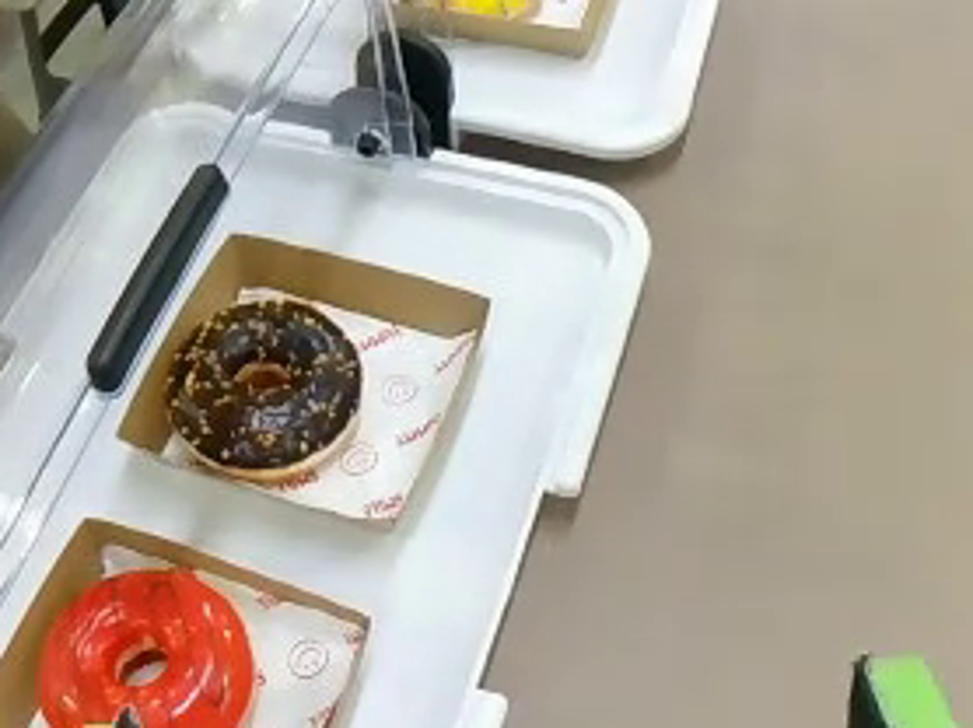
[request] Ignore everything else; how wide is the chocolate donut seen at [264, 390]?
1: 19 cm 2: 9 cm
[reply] 2
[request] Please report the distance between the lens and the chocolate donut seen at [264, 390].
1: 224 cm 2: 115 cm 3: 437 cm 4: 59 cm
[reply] 4
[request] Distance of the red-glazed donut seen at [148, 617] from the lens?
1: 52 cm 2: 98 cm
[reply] 1
